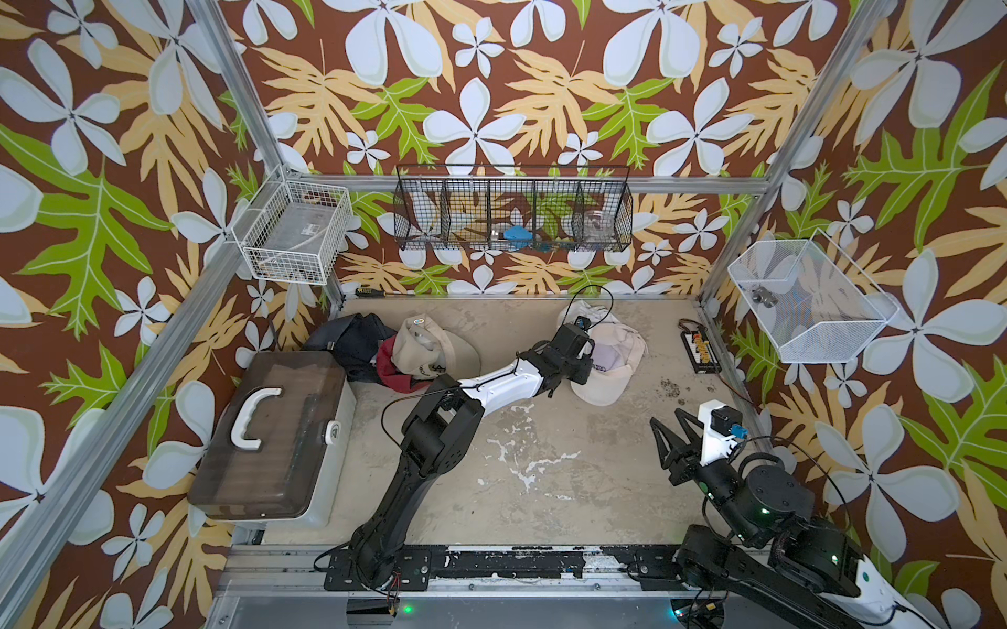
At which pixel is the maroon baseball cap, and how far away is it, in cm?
(397, 381), 90.2 cm
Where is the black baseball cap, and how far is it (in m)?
(356, 338), 1.025 m
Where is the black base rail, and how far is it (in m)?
(655, 567), 0.754 m
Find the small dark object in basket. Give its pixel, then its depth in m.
(760, 295), 0.865 m
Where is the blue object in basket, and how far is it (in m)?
(518, 236), 0.962 m
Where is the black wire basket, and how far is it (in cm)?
(456, 208), 99.8 cm
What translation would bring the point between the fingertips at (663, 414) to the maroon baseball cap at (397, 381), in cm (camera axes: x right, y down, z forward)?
-51.9, -2.7, 25.1
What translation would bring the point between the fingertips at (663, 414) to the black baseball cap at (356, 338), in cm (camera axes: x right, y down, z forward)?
-66.1, -12.7, 37.4
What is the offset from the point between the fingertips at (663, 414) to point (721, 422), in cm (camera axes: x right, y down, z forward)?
2.3, -1.7, -13.2
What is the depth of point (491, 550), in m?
0.788
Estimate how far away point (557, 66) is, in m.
0.767
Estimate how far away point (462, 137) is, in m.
0.878
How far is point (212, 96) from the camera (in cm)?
72.8
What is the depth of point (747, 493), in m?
0.470
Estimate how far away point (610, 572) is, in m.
0.772
